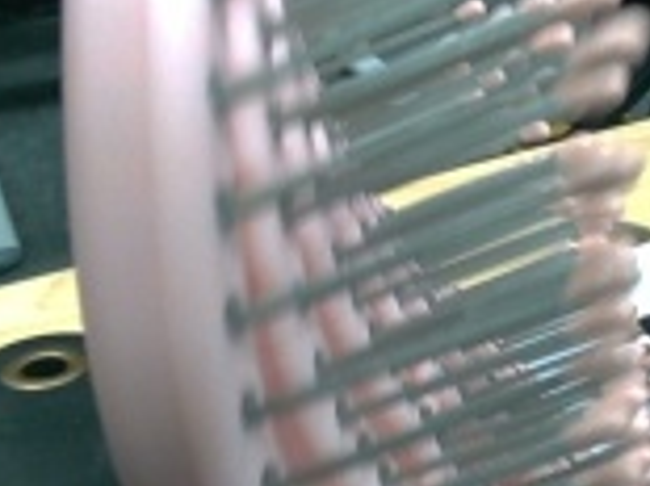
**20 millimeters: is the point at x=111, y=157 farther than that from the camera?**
yes

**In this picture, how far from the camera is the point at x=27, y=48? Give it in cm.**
The point at x=27, y=48 sits about 184.5 centimeters away.

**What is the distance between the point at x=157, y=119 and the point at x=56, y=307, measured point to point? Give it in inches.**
Around 11.8 inches.

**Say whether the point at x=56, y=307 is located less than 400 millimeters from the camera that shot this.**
yes

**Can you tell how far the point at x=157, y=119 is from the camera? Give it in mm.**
Looks like 53 millimeters.

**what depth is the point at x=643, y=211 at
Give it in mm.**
That's 404 millimeters.

